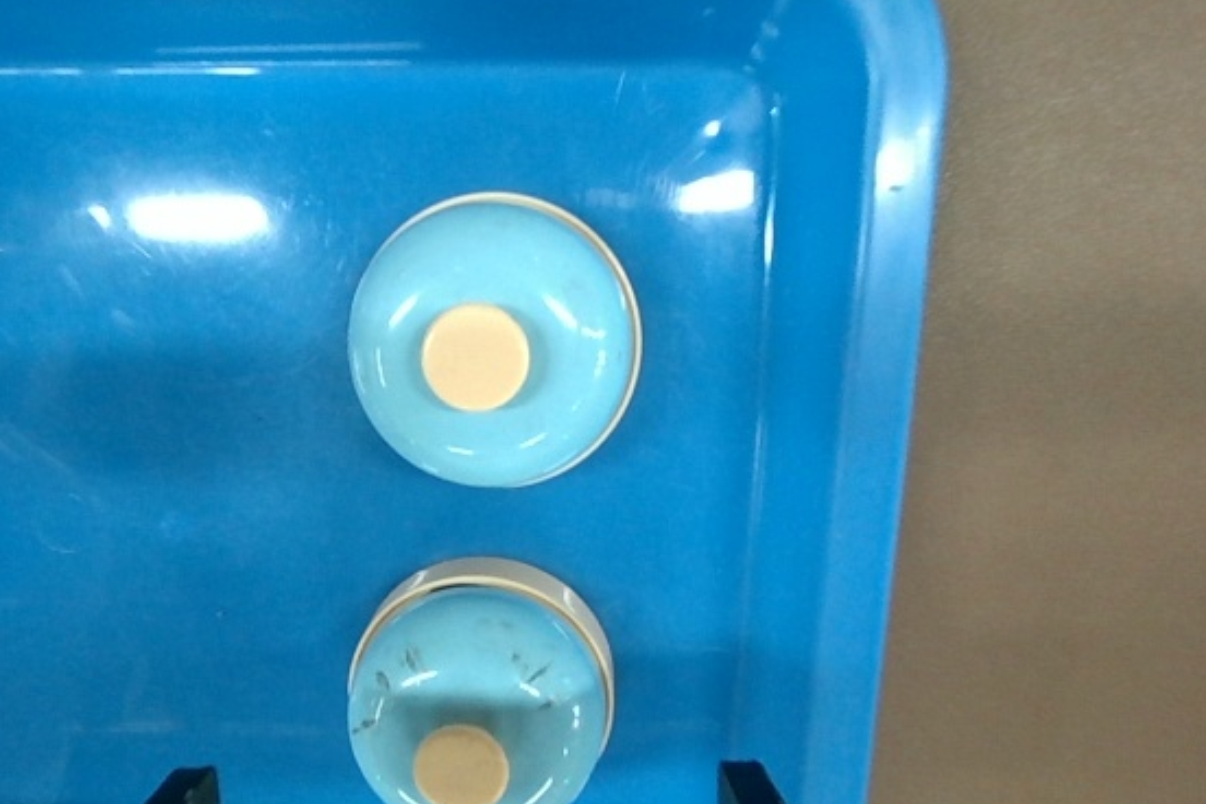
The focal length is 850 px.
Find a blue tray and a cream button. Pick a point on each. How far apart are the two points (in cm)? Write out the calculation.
Blue tray: at (119, 516), depth: about 21.3 cm
Cream button: at (473, 346), depth: about 15.5 cm
Gap in the image plane: about 9.9 cm
Depth gap = 21.3 - 15.5 = 5.8 cm
Straight-line distance = sqrt(gap in the image plane^2 + depth gap^2) = sqrt(9.9^2 + 5.8^2) = 11.5 cm
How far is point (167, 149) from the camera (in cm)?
19.3
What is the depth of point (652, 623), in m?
0.208
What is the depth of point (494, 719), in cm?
17.5
